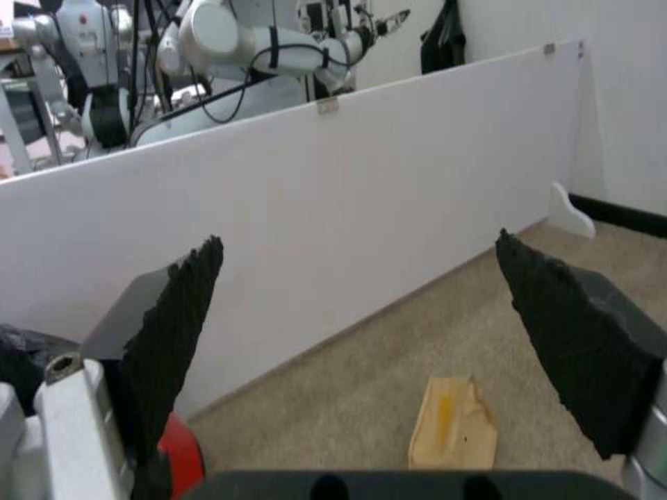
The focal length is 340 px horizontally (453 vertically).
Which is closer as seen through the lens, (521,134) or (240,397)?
(240,397)

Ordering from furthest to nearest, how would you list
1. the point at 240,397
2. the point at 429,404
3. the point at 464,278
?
the point at 464,278, the point at 240,397, the point at 429,404

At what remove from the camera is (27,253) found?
487mm

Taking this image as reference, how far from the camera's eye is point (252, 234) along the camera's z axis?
2.097 feet

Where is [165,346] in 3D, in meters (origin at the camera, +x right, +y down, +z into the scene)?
(-0.043, 0.019, 0.086)

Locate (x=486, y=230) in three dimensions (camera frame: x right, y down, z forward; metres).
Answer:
(0.427, -0.039, 0.947)

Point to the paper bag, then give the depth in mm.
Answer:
(451, 423), 501 mm

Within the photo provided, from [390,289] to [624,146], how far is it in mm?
765

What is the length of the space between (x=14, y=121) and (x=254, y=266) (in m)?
2.735

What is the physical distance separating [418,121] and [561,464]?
551 millimetres

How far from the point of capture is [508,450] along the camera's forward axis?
541 millimetres

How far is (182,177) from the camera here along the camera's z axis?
22.12 inches

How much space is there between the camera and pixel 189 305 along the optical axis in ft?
0.323

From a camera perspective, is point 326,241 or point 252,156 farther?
point 326,241

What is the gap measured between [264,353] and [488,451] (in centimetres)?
43.1

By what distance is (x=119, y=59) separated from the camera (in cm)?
221.5

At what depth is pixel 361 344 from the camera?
2.538ft

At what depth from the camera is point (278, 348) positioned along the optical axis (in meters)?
0.717
